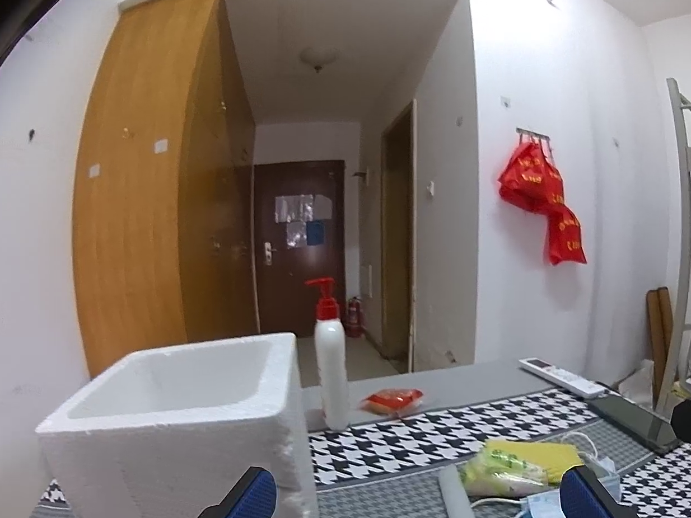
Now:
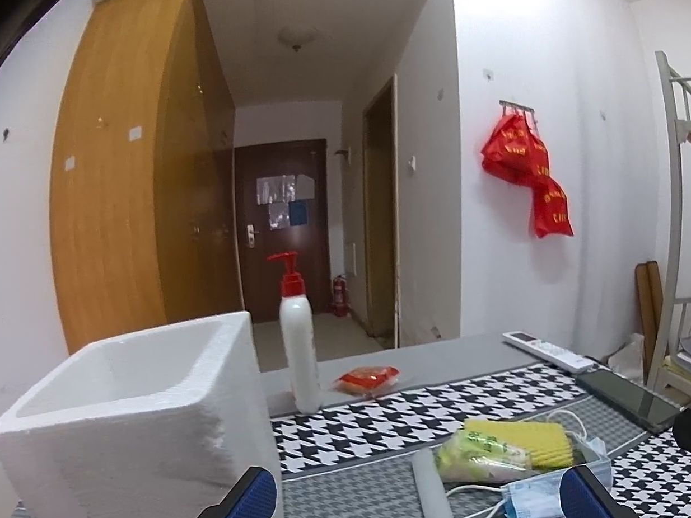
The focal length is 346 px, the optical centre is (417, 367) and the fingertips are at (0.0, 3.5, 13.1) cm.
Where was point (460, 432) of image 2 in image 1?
[484, 451]
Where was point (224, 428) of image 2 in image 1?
[292, 438]
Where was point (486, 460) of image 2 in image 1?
[507, 475]
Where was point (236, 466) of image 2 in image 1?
[298, 472]
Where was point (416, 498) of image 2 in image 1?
[443, 509]
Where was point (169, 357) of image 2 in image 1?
[227, 371]
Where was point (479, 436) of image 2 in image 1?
[501, 453]
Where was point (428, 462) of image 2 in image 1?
[453, 477]
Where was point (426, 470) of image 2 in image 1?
[452, 484]
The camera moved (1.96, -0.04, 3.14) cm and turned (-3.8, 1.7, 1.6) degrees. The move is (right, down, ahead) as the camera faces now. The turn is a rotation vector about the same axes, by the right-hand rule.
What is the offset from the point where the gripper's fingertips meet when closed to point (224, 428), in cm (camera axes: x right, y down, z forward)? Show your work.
Match in image 1: (292, 438)
Lens distortion: too large to triangulate
Depth by eye ≈ 14.3 cm
Right of the camera ≈ -9.1 cm
Down from the camera ≈ 2.8 cm
From the fingertips = (right, down, depth) - fingertips = (-9.1, 2.8, 14.3) - (0.0, 3.5, 13.1) = (-9.1, -0.7, 1.2) cm
Would the fingertips close on that exact spot? no
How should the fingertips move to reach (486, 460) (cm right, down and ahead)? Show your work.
Match in image 1: (507, 475)
Lens distortion: too large to triangulate
Depth by eye ≈ 29.0 cm
Right of the camera ≈ 6.1 cm
Down from the camera ≈ 8.1 cm
From the fingertips = (right, down, depth) - fingertips = (6.1, 8.1, 29.0) - (0.0, 3.5, 13.1) = (6.1, 4.6, 15.9) cm
Would the fingertips close on that exact spot? no
